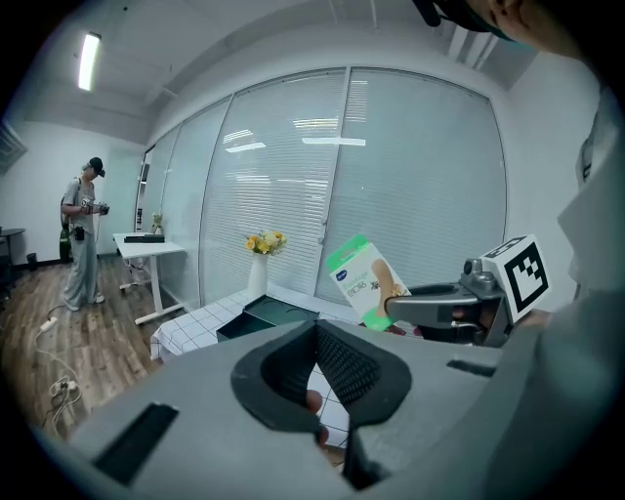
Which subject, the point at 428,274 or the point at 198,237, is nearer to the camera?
the point at 428,274

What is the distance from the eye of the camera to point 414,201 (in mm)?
656

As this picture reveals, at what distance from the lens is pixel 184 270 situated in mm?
1274

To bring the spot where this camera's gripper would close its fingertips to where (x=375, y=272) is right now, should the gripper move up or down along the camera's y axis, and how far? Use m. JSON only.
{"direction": "up", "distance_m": 0.024}

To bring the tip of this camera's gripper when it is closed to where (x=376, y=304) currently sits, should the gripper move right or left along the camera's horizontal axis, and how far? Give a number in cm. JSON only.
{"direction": "right", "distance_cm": 7.1}

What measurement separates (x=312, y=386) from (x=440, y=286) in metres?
0.380

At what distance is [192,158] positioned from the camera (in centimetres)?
112.8

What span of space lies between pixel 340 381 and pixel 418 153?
980mm

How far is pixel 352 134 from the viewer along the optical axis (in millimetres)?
714

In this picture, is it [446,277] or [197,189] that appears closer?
[446,277]

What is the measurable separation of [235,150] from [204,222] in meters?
0.654

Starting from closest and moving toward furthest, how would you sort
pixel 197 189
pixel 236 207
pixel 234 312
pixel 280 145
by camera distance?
1. pixel 234 312
2. pixel 280 145
3. pixel 236 207
4. pixel 197 189

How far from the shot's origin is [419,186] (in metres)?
0.640

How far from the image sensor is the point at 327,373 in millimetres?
86

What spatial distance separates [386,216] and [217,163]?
53.46 inches

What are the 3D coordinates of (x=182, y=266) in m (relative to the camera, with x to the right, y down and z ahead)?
(-1.424, 0.181, 1.279)

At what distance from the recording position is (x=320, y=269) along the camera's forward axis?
2.734ft

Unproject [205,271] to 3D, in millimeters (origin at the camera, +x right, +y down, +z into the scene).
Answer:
(-988, 206, 1162)

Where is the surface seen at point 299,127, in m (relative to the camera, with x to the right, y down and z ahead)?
(-0.095, -0.792, 0.795)

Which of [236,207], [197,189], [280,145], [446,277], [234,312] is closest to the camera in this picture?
[234,312]

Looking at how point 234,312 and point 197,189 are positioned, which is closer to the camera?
point 234,312

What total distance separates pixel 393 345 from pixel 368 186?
31.50 inches

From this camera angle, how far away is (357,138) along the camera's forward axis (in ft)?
2.319

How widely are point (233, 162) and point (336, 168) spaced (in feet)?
2.638

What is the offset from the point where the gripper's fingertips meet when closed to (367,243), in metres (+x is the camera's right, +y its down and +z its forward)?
(0.064, -0.061, 0.081)

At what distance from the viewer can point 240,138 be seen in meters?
0.935

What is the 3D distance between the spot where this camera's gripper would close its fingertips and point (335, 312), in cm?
64.0
